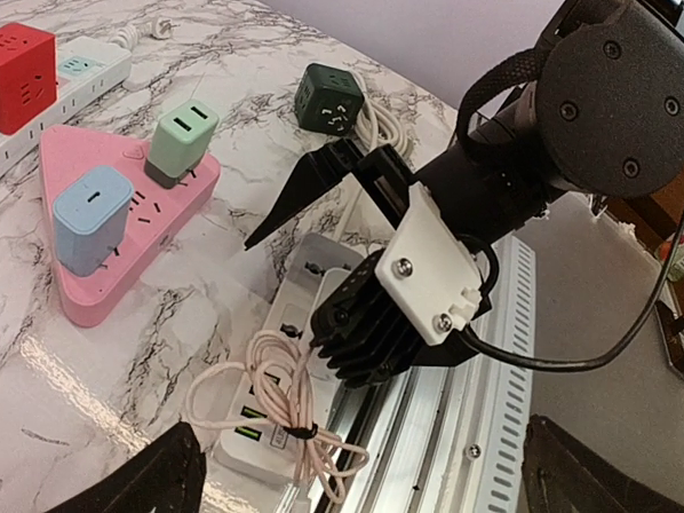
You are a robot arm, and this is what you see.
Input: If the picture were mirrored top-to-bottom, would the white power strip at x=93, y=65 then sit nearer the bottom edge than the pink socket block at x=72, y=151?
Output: yes
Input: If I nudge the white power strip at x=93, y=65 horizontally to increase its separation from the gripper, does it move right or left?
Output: left
